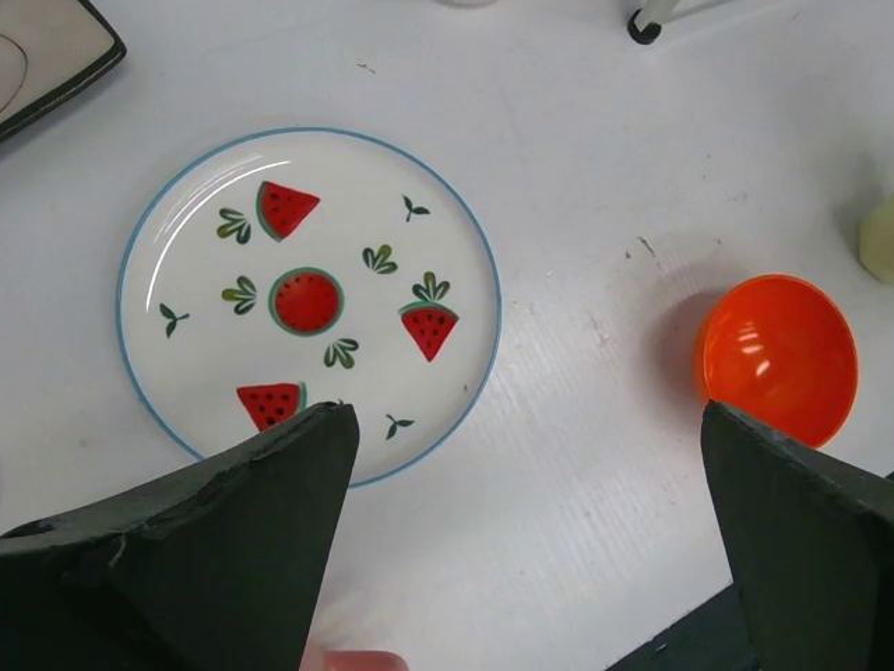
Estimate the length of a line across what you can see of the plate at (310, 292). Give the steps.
Physical span ≈ 21.5 cm
Edges: (121, 267), (498, 335)
Span in the image = √((498 − 121)² + (335 − 267)²) = 383 px
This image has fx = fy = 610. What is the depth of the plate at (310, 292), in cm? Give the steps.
Depth = focal length × physical span / span in the image = 610 × 21.5 / 383 = 34.2 cm
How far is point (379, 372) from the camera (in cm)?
36.4
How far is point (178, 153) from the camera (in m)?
0.348
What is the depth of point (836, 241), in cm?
46.3
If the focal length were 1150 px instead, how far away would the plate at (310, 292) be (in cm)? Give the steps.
Depth = focal length × physical span / span in the image = 1150 × 21.5 / 383 = 64.6 cm
